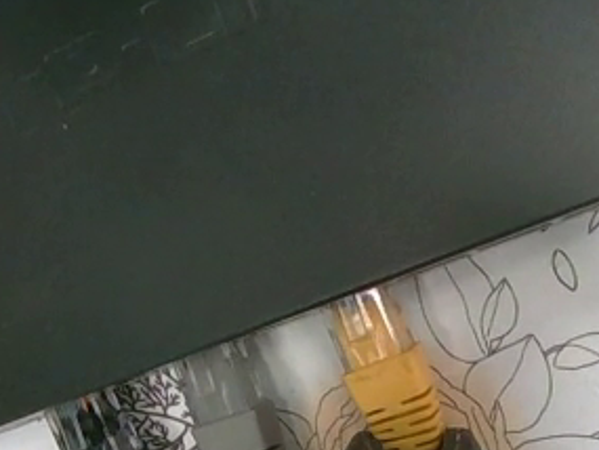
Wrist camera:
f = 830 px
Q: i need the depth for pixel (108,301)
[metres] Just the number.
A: 0.143
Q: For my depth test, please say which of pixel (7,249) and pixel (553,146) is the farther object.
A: pixel (7,249)
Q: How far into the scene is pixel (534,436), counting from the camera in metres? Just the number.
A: 0.141
